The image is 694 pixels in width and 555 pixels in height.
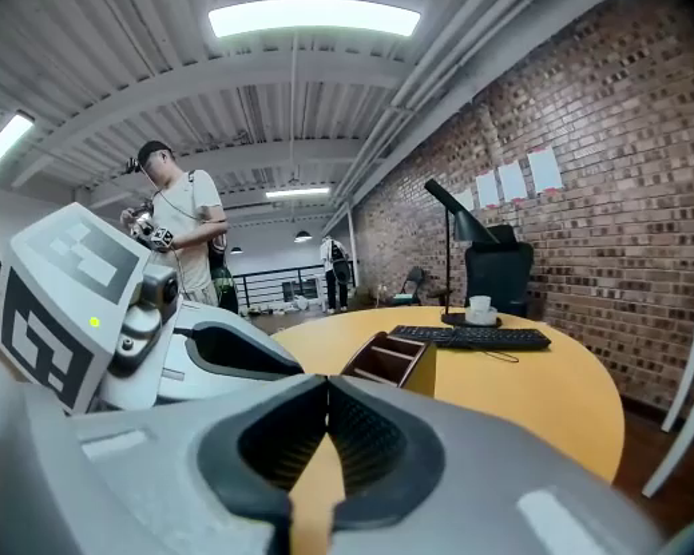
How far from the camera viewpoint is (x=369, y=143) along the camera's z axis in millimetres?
2545

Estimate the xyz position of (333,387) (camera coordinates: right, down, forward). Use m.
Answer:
(-0.006, 0.056, 0.096)

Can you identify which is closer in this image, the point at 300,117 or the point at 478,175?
the point at 478,175

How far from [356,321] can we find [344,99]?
106.45 inches

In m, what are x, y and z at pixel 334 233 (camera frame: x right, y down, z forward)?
(-0.312, -1.176, 5.278)

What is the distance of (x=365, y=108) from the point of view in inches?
90.11

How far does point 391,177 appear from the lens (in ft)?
10.371

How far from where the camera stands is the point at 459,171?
1.838 metres

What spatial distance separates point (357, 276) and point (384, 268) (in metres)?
1.563

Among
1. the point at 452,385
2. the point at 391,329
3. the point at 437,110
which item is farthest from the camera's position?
the point at 437,110

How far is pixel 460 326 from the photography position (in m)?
0.649

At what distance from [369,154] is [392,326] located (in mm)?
3042

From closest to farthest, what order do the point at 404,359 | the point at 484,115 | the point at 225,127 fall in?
the point at 404,359, the point at 484,115, the point at 225,127

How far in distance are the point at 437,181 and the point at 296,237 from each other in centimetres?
358.3

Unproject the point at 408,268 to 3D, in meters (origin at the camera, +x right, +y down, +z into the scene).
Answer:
(0.968, -0.145, 3.127)

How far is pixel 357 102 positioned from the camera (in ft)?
7.000

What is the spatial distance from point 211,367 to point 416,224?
2.959 m

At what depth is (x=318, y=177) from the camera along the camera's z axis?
425.5 centimetres

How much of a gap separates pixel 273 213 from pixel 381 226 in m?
2.823

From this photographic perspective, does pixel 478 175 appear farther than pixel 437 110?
No

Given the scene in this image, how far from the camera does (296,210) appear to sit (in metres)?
4.942

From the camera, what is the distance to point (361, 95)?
2011 millimetres

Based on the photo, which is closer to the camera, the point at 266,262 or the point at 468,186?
the point at 468,186
